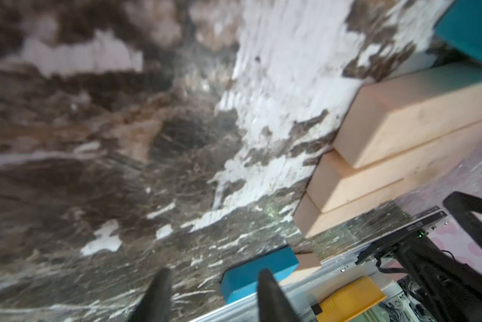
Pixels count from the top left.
lateral gap to the flat-lying tan rectangle at (x=404, y=111) ... 6.5 centimetres right
Tool tip up/down in camera frame to the flat-lying tan rectangle at (x=404, y=111) ... up
the teal block at (x=239, y=278) sideways distance from gripper ... 1.8 centimetres right
